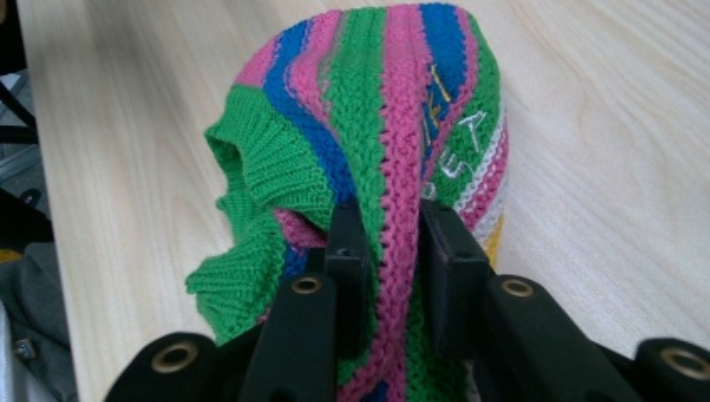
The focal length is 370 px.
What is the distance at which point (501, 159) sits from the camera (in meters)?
0.111

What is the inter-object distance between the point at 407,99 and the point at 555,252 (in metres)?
0.088

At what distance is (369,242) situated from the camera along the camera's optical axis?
0.083 metres

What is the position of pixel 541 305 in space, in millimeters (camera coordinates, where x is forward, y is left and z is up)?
(63, -32, -18)

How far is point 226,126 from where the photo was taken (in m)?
0.138

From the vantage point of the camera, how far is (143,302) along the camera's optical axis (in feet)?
0.543

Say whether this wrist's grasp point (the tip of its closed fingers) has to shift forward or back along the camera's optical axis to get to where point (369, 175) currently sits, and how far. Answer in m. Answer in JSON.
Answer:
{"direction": "back", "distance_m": 0.024}

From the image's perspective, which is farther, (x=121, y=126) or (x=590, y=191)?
(x=121, y=126)

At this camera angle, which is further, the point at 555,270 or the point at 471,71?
the point at 555,270

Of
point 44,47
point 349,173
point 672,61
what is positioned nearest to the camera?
point 349,173

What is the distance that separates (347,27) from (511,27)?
94 mm

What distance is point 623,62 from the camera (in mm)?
158

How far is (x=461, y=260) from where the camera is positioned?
2.82 inches

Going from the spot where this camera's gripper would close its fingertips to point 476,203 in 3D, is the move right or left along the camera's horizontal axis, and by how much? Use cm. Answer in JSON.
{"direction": "right", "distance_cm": 2.7}

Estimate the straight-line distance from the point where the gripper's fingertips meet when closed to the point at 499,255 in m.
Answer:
0.057

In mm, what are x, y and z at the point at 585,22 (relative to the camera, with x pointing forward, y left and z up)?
(170, -109, 84)

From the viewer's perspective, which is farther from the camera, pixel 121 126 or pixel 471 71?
pixel 121 126

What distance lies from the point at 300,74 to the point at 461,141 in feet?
0.174

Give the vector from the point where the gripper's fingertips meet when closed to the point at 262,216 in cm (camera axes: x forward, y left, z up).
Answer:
(0.4, 3.8, 0.1)

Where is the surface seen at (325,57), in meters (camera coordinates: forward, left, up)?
(0.115, 0.009, 0.045)

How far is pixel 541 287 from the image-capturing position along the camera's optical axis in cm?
6.8

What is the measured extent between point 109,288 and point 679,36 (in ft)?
0.924

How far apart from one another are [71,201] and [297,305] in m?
0.199

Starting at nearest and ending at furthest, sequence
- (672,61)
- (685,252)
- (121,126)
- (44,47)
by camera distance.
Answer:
(685,252)
(672,61)
(121,126)
(44,47)

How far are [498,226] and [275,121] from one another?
7.8cm

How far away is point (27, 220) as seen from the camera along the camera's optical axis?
0.415 meters

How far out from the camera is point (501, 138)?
11.3 cm
